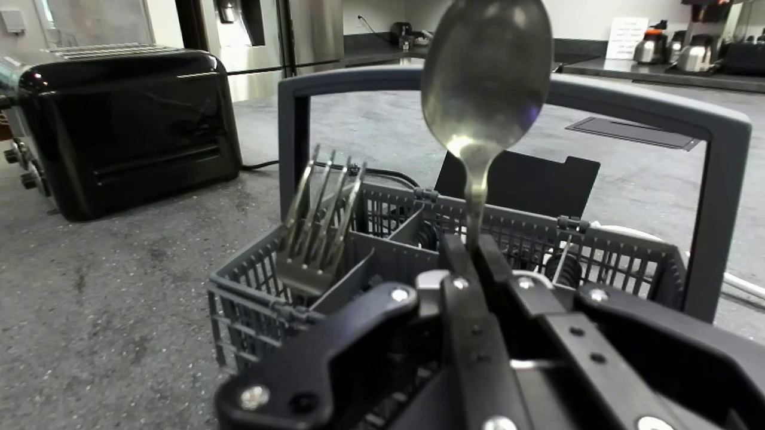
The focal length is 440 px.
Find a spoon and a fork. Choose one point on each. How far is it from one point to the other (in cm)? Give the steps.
Spoon: pixel (490, 52), depth ≈ 13.5 cm
Fork: pixel (309, 254), depth ≈ 26.9 cm
Gap in the image plane ≈ 10.8 cm
Depth gap = 26.9 - 13.5 = 13.4 cm
Distance = √(gap in the image plane² + depth gap²) = √(10.8² + 13.4²) = 17.2 cm
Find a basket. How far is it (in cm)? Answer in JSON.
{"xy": [404, 233], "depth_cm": 28.7}
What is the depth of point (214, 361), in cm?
33.0
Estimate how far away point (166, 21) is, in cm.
216.6
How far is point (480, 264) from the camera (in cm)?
15.0
